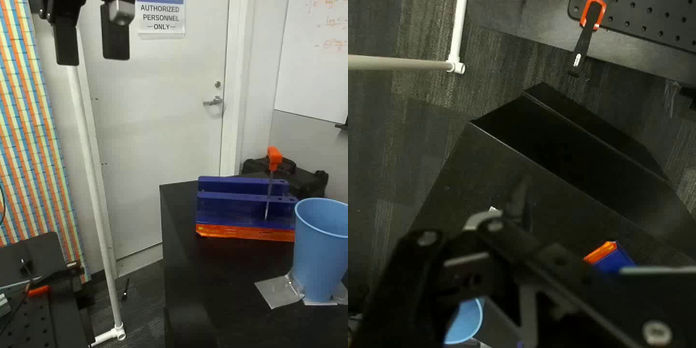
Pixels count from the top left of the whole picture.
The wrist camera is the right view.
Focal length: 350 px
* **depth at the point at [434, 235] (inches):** 4.2
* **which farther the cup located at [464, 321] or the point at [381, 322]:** cup located at [464, 321]
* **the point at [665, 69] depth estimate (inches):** 20.3
